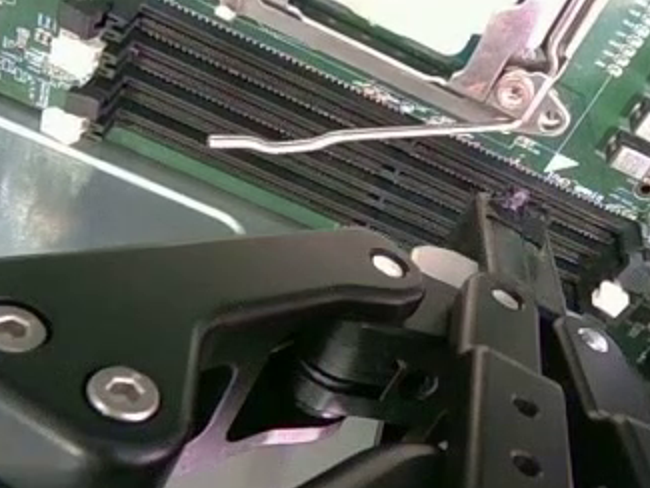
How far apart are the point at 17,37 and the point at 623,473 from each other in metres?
0.182

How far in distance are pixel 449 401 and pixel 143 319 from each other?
37 millimetres

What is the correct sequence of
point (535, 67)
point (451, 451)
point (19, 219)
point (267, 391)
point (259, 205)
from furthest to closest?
point (259, 205), point (19, 219), point (535, 67), point (267, 391), point (451, 451)

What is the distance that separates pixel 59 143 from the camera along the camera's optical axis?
22.1cm

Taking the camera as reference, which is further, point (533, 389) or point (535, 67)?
point (535, 67)

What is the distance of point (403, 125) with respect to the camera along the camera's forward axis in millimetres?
200

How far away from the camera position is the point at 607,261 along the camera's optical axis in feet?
0.662

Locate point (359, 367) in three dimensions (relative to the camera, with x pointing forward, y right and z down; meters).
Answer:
(0.110, 0.005, 0.017)

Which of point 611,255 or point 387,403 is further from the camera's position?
point 611,255

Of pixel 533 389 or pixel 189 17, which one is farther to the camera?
pixel 189 17

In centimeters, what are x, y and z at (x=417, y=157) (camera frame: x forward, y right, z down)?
(20.4, 2.4, -2.2)

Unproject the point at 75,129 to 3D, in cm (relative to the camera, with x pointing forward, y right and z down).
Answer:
(20.3, -6.0, -2.7)

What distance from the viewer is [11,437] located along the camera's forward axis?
0.071 m

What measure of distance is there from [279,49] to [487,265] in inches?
3.51

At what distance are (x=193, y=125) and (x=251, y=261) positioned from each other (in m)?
0.117

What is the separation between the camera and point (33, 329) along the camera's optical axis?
0.078 metres

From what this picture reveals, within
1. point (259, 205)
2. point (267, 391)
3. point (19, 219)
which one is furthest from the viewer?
point (259, 205)

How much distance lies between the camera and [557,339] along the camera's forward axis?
0.118 m

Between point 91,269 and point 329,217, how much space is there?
5.40 inches

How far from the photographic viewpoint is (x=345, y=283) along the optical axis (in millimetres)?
106

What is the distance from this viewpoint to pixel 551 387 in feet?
0.314

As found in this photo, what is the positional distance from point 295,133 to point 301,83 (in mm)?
15

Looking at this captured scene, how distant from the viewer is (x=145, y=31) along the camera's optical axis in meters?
0.197
